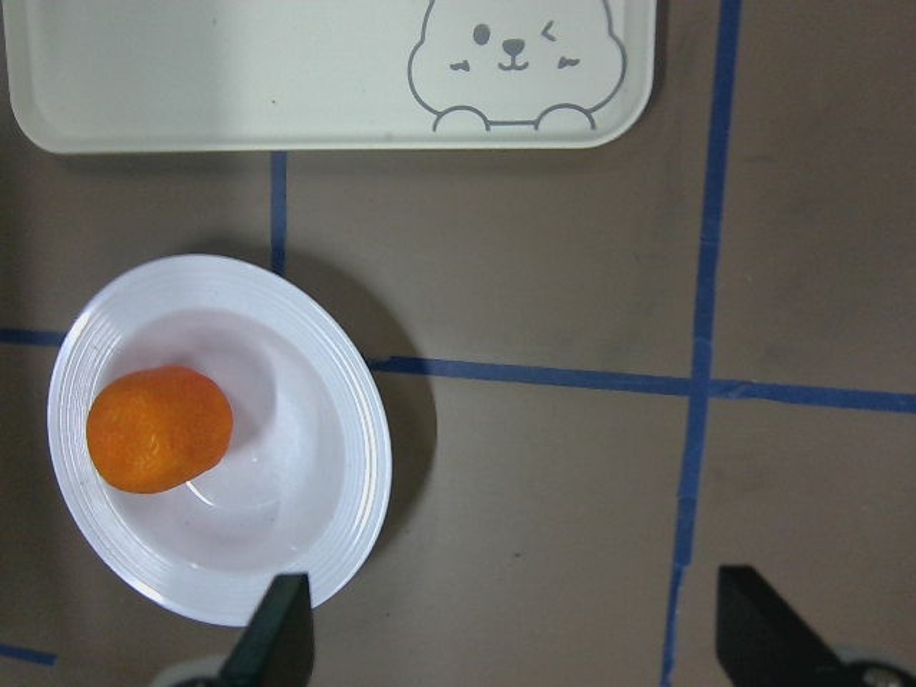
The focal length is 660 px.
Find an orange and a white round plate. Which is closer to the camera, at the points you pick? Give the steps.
Orange: pixel (161, 422), depth ≈ 34.4 cm
White round plate: pixel (294, 501), depth ≈ 40.6 cm
Comparison: 34.4 < 40.6
Closer to the camera: orange
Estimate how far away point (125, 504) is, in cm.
41.6
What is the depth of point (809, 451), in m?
0.35
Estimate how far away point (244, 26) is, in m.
0.38
